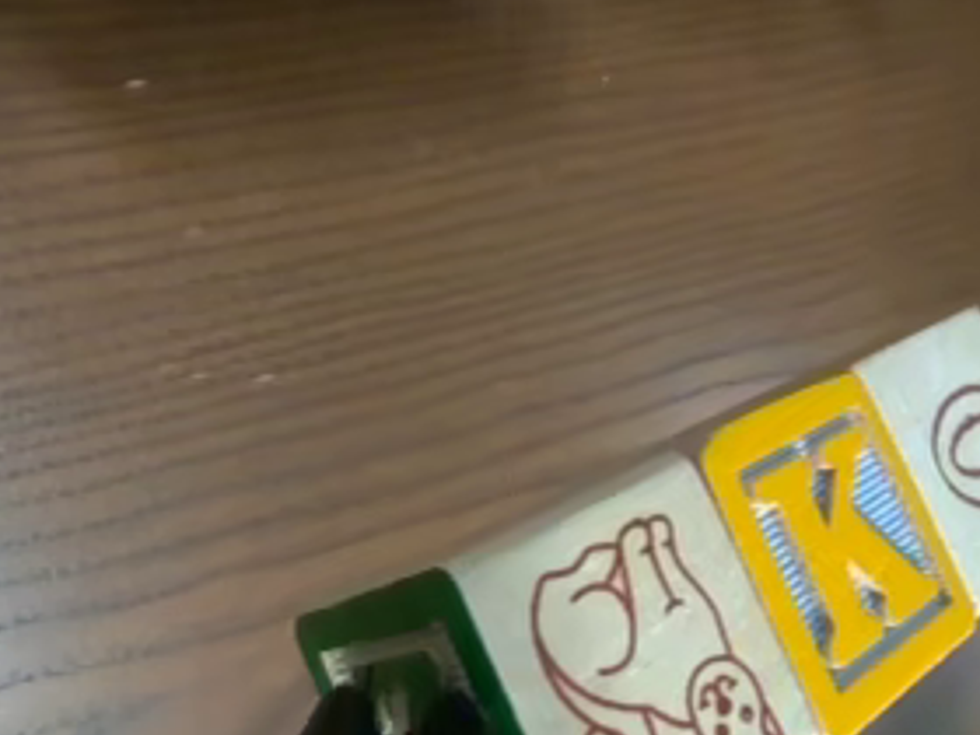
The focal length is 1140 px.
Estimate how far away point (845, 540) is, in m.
0.104
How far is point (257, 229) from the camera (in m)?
0.199
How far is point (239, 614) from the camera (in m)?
0.216
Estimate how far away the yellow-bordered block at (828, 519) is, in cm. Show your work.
Actual span ≈ 2.8 cm
Edge pixels: (774, 404), (908, 689)
Span in pixels = √((908 − 774)² + (689 − 404)²) = 315 px
Distance from the camera = focal length × actual span / span in pixels = 1140 × 2.8 / 315 = 10.1 cm
